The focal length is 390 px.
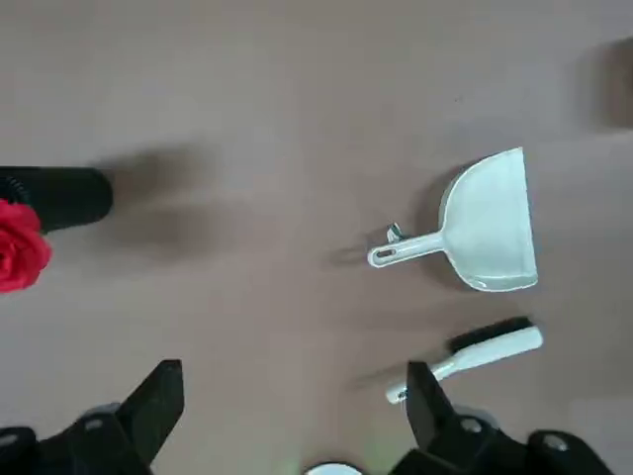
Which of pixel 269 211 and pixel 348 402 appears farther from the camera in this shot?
pixel 348 402

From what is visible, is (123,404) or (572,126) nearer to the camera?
(123,404)

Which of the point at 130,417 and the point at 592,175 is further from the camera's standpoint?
the point at 592,175

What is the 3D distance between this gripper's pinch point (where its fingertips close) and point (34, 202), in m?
0.468

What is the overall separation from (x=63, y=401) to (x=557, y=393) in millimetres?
932

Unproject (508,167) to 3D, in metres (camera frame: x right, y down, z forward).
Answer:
(0.314, -0.124, 0.629)

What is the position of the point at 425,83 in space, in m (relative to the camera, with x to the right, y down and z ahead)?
(0.173, -0.257, 0.615)

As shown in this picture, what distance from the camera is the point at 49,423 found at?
0.737m

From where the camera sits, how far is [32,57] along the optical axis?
61.9 centimetres

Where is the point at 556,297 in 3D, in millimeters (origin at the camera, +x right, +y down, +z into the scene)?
(422, 96, 674)

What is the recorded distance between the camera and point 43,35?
612 millimetres

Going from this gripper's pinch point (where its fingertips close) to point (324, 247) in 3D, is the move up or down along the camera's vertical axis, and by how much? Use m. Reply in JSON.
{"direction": "up", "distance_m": 0.042}

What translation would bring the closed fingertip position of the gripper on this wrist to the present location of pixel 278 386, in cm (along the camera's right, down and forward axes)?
(-6.6, 21.7, 55.8)

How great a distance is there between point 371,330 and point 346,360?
0.074 meters

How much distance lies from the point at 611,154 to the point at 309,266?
1.762ft

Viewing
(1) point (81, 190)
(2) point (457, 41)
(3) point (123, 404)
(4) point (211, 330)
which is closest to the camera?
(3) point (123, 404)

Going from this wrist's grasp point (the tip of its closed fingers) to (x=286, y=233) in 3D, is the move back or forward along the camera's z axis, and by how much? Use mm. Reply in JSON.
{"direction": "forward", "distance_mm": 506}

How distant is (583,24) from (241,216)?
2.041 feet

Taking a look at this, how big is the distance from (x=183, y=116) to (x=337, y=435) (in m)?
0.641

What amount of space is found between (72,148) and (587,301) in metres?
0.930

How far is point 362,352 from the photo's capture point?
0.698 m

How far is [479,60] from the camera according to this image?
0.607 meters

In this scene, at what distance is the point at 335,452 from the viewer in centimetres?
73.7

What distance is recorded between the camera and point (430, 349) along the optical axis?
69.5cm

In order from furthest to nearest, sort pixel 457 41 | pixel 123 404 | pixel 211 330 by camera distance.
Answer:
pixel 211 330
pixel 457 41
pixel 123 404

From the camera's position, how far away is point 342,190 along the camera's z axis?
648 mm

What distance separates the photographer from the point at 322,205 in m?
0.653
